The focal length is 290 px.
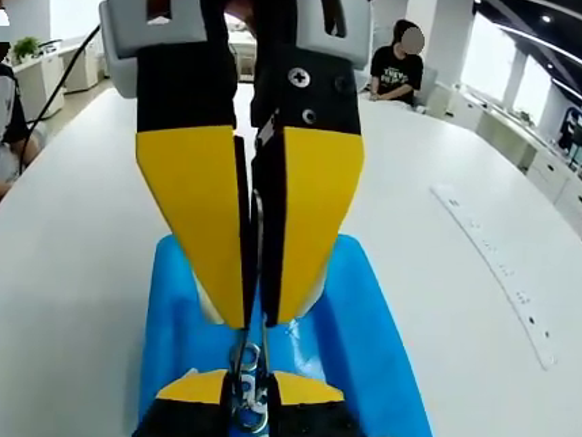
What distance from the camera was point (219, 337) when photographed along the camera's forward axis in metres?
0.161

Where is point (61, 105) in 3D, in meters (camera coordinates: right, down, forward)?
(-2.622, -1.440, 2.393)

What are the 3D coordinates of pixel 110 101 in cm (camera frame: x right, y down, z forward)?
(-36.8, -26.0, 48.2)

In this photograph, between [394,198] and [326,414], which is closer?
[326,414]

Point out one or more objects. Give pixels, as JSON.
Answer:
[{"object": "tweezers", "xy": [265, 349]}]

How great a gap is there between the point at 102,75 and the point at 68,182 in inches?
177.77

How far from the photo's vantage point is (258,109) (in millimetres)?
78

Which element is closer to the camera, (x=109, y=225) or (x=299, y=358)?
(x=299, y=358)

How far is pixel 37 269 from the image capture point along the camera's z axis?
0.529ft

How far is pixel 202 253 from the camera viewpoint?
2.30 inches

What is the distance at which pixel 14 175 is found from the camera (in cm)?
53.7

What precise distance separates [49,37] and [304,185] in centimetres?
503.7

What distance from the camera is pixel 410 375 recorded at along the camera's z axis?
0.368 feet

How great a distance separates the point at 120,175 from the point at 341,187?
0.959 feet

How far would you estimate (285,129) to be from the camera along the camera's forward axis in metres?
0.062

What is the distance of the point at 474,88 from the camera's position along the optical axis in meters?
3.633

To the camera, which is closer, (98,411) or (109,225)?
(98,411)
